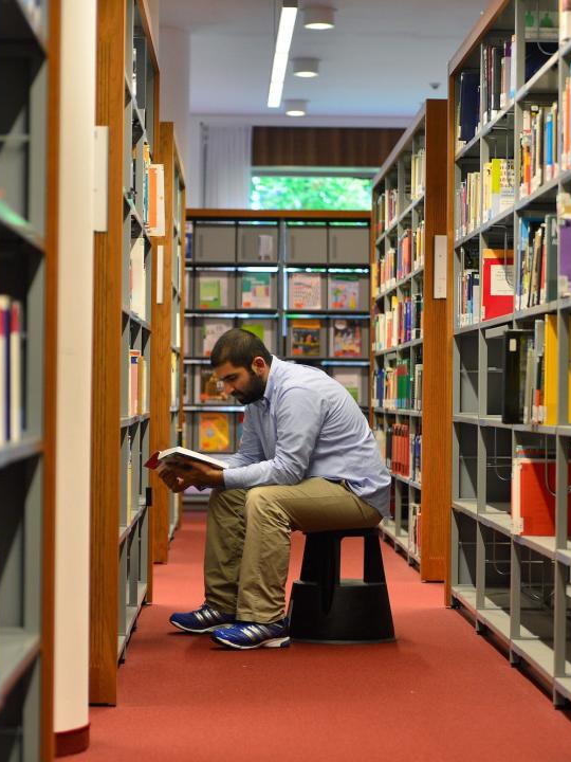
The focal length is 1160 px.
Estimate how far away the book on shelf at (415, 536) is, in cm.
664.5
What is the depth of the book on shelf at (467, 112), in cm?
525.4
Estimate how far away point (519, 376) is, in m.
4.082
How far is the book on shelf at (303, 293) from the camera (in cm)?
984.4
